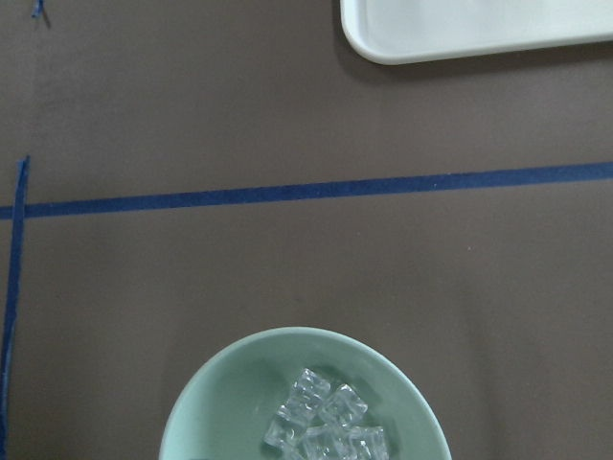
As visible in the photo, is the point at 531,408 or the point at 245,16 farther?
the point at 245,16

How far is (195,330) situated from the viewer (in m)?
0.276

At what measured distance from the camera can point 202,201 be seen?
0.948 feet

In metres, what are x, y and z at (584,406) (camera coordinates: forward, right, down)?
(0.231, 0.145, 0.093)

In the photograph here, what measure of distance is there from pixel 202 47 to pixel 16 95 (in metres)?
0.149

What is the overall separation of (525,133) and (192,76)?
218 mm

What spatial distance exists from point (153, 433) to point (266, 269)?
0.121 metres

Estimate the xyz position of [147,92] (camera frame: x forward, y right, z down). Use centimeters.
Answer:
(31.0, -11.2, -9.5)

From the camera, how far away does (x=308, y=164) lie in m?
0.279

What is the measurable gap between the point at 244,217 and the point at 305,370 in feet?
0.330

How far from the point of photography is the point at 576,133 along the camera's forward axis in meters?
0.253

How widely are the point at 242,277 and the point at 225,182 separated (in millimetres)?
63

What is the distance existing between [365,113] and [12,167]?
255 mm

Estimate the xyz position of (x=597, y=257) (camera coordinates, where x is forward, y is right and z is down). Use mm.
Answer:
(241, 158, 16)

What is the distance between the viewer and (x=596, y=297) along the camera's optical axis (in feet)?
0.781

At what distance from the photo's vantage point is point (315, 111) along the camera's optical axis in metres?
0.284

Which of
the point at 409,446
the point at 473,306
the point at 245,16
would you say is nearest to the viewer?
the point at 409,446

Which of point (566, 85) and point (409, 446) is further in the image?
point (566, 85)

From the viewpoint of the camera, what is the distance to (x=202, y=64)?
1.001ft

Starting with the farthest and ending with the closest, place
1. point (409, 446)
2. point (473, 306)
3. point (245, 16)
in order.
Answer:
point (245, 16) > point (473, 306) > point (409, 446)

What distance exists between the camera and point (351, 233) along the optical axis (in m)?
0.268

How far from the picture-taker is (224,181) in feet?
0.945

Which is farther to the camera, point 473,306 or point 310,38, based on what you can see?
point 310,38
